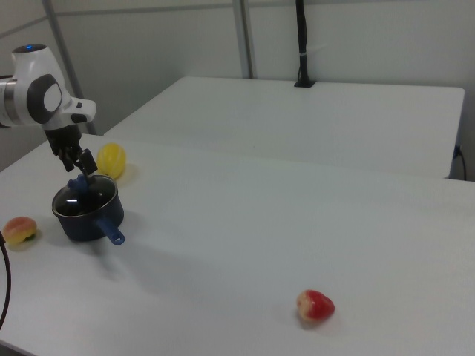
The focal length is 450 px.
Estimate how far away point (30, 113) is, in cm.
87.7
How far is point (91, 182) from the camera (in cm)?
111.8
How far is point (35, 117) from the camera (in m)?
0.888
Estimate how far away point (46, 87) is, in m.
0.897
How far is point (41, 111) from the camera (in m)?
0.891
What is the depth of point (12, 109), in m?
0.873
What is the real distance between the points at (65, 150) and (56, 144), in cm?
5.0
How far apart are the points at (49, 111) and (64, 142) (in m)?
0.150
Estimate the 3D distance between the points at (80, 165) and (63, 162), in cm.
9.2
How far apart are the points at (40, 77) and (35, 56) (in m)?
0.045
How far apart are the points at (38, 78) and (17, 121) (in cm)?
9.5
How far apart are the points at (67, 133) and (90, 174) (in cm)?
12.2
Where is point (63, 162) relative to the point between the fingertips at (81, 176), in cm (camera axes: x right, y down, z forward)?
-4.4, -3.6, -0.4
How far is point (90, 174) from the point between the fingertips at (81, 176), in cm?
6.0
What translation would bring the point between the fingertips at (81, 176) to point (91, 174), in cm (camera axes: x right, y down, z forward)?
4.2, -0.3, -4.6
